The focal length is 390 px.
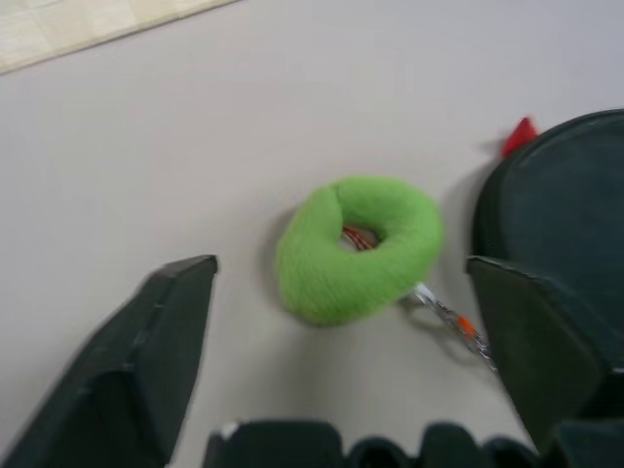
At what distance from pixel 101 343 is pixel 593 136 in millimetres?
225

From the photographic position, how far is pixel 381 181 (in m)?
0.160

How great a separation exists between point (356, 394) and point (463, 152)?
0.430 feet

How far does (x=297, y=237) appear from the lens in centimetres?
14.7

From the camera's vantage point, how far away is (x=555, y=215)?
0.160 metres

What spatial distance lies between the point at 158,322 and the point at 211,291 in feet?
0.121

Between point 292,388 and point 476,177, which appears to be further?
point 476,177

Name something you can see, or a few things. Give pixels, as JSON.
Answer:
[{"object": "ring", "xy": [360, 250]}]

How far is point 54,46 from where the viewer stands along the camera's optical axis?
26.2 cm

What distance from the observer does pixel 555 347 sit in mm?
68

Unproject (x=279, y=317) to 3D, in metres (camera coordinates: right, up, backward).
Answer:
(-0.012, -0.031, -0.147)

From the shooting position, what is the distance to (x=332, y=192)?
0.158 metres

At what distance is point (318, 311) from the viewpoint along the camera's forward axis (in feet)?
0.453

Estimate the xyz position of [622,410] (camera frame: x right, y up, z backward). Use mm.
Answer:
(49, -28, -60)

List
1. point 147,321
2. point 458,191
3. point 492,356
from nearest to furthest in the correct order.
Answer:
point 147,321 < point 492,356 < point 458,191

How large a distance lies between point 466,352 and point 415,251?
0.041 meters

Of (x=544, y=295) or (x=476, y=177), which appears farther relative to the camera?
(x=476, y=177)

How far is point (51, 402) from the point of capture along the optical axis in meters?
0.055
